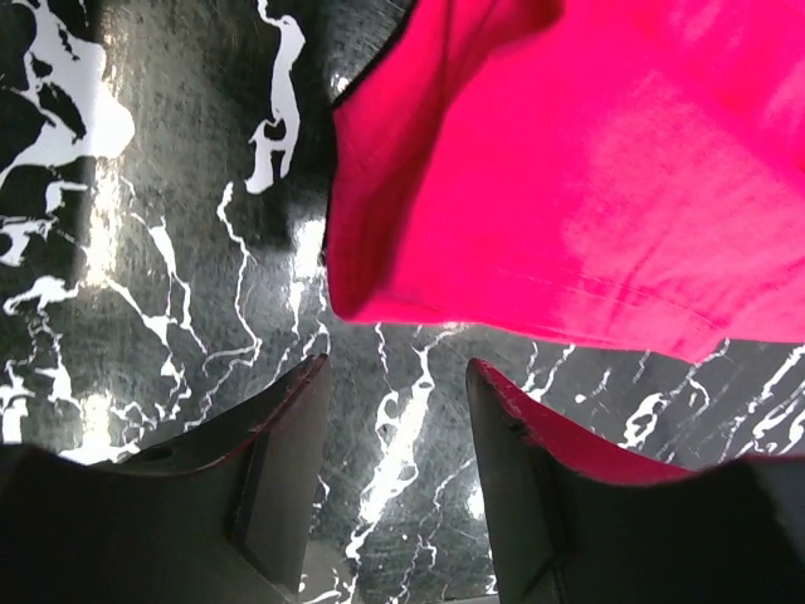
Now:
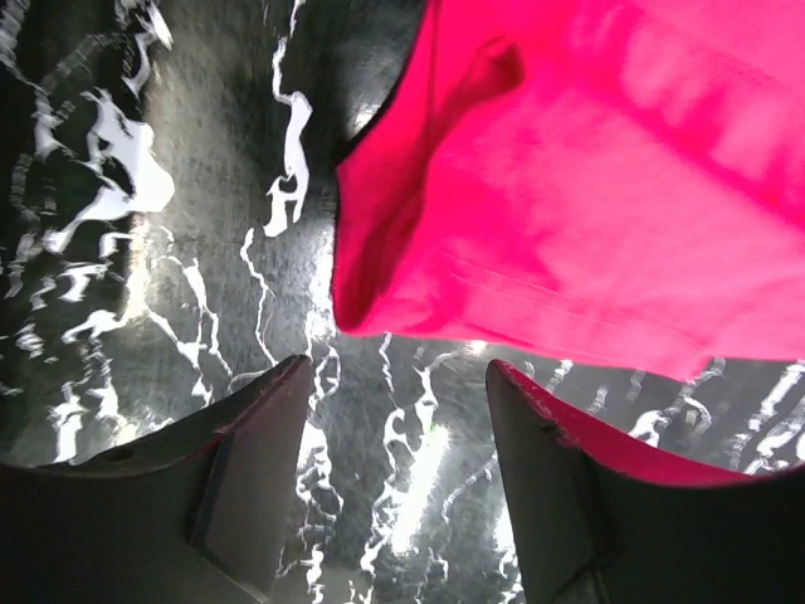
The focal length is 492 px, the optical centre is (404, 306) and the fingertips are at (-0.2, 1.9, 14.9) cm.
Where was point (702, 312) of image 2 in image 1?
[723, 292]
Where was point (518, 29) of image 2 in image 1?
out of view
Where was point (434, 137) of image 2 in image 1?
[450, 83]
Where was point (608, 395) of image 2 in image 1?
[611, 379]
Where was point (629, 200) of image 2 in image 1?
[660, 168]
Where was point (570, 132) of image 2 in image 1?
[604, 86]
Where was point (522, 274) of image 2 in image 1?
[538, 250]
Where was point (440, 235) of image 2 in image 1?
[451, 201]
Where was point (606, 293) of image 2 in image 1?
[627, 272]
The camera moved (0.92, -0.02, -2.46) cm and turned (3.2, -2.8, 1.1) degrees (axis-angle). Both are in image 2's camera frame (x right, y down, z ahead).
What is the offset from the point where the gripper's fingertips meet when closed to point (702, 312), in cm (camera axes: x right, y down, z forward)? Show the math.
In image 1: (723, 292)
Lens distortion: small
Corrected for the turn = (723, 292) rotated by (-3.2, 2.8, -1.1) degrees = (758, 313)
Disparity in x = 758 − 702 = 56 px
Pixels from centre = 758 − 404 = 354 px
Depth = (focal length × move right − pixels from centre × move ahead) / disparity = (492 × 0.92 − 354 × (-2.46)) / 56 = (452.64 − (-870.84)) / 56 = 1323.48 / 56 = 23.6 cm
Right of the camera ≈ 14.5 cm
Down from the camera ≈ 0.3 cm
Offset = (right, down, depth) − fingertips = (14.5, 0.3, 23.6) − (-0.2, 1.9, 14.9) = (14.7, -1.6, 8.7) cm
Would the fingertips close on that exact spot? no
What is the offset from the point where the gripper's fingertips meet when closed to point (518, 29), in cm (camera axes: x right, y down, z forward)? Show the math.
In image 1: out of view, so can't triangulate
Depth by eye ≈ 16.5 cm
Right of the camera = (x − centre x) × depth / focal length = (518 − 404) × 16.5 / 492 = 3.8 cm
Down from the camera = (y − centre y) × depth / focal length = (29 − 306) × 16.5 / 492 = -9.3 cm
Offset = (right, down, depth) − fingertips = (3.8, -9.3, 16.5) − (-0.2, 1.9, 14.9) = (4.0, -11.2, 1.6) cm
Would the fingertips close on that exact spot? no
